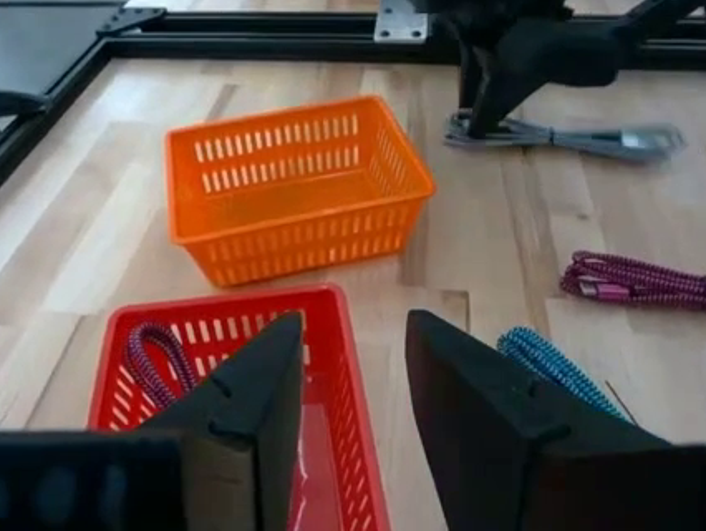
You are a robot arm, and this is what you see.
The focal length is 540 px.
Quick check: is the hand left or right of the red basket at <212, 322> in the frame?
(a) left (b) right
-> (b) right
Please state whether the orange basket at <302, 185> is down or up from the red basket at <212, 322> in the image frame.
(a) up (b) down
-> (a) up
If a person carried the orange basket at <302, 185> to the red basket at <212, 322>, would they be moving it farther from the camera or closer to the camera?
(a) closer (b) farther
-> (a) closer
